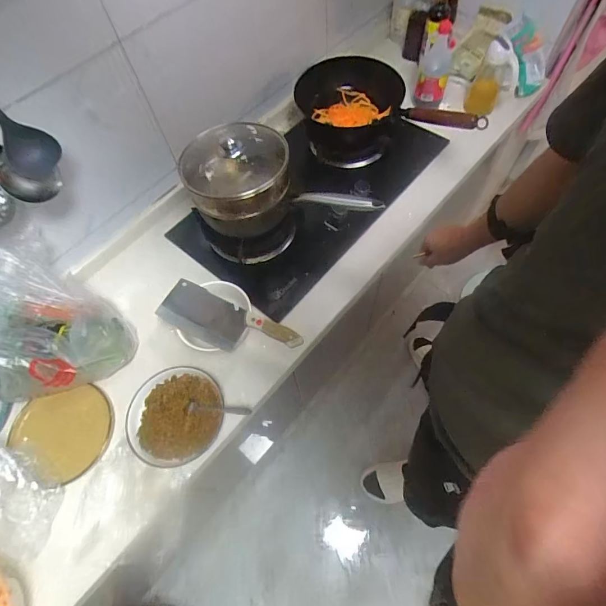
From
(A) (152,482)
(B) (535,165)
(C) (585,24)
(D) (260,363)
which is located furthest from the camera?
(C) (585,24)

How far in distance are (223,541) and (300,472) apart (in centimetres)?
37.9

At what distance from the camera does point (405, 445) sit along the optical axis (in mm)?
1532

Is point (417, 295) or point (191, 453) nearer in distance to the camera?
point (191, 453)

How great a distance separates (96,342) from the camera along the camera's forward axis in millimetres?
763

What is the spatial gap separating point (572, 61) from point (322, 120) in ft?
3.18

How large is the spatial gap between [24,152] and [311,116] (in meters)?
0.69

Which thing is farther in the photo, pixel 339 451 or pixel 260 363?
pixel 339 451

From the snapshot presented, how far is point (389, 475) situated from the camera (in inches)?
58.72

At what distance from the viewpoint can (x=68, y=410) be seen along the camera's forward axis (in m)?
0.83

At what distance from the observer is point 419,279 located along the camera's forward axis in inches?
65.68

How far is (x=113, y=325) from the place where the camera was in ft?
2.61

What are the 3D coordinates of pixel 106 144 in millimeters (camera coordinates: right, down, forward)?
(-485, -392, 938)

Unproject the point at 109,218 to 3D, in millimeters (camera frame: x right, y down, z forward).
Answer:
(-536, -233, 1047)

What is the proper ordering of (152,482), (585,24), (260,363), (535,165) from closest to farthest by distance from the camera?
1. (535,165)
2. (152,482)
3. (260,363)
4. (585,24)

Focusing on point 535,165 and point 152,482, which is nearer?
point 535,165

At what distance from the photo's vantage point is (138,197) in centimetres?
105.1

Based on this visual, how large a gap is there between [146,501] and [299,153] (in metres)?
0.95

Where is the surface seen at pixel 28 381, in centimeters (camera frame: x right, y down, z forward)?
(-54.8, 15.7, 75.6)

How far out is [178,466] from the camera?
71.6 centimetres

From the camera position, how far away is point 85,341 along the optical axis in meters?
0.75

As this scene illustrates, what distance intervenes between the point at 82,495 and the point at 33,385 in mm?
241

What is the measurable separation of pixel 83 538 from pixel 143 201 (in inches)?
31.80
